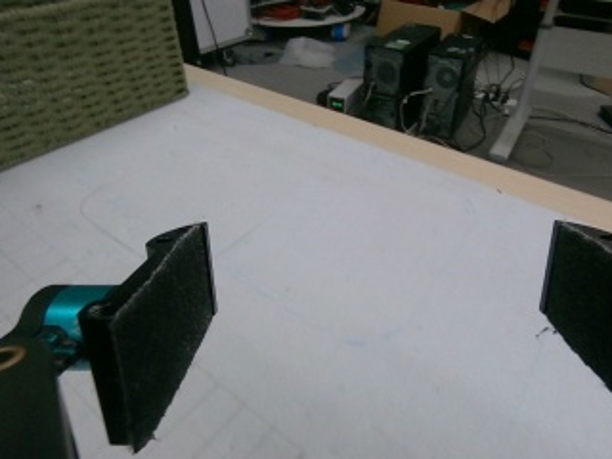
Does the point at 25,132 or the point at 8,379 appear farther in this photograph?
the point at 25,132

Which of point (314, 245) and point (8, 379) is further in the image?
point (314, 245)

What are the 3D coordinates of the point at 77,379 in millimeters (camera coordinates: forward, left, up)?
(229, 121, -80)

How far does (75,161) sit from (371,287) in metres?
0.308

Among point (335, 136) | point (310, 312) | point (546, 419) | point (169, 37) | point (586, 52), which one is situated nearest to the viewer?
point (546, 419)

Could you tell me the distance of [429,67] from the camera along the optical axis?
5.184 feet

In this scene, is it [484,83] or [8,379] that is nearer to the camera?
[8,379]

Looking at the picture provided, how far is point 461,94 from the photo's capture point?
162.0 centimetres

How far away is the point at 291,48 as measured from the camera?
252.9 cm

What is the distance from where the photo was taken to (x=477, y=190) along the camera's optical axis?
34.4cm

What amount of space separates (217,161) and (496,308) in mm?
271

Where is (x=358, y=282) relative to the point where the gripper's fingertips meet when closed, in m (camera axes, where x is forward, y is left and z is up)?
(0.161, -0.018, -0.028)

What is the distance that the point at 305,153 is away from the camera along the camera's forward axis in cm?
39.9

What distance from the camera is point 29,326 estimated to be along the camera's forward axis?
0.229 ft

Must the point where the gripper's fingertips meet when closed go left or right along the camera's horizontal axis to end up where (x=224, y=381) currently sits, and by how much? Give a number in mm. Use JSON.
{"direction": "left", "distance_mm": 59}

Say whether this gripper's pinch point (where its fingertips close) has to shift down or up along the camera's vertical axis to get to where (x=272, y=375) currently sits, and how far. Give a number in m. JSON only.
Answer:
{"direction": "down", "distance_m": 0.072}

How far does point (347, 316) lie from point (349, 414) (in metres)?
0.060

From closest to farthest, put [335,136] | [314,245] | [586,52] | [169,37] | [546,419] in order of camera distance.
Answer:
[546,419]
[314,245]
[335,136]
[169,37]
[586,52]

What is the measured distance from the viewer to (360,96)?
1.791 metres

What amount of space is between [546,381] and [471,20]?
2.503 m

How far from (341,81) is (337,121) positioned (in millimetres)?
1923

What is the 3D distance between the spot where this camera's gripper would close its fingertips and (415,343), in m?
0.145

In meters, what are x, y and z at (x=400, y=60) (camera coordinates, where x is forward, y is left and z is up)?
(1.522, -0.354, 0.631)

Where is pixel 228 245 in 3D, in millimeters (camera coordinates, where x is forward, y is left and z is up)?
(305, 55, -12)

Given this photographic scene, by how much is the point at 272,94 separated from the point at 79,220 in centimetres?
30.0

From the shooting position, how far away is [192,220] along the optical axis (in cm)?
32.8

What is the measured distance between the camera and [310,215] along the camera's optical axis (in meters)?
0.328
